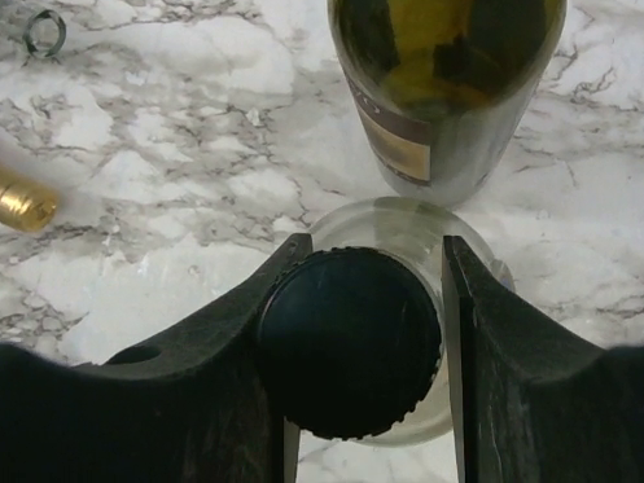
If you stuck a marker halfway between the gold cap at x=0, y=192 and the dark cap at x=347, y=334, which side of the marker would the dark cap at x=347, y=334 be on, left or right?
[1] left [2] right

2

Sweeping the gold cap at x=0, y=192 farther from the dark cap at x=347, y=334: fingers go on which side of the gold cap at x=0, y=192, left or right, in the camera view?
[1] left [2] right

2

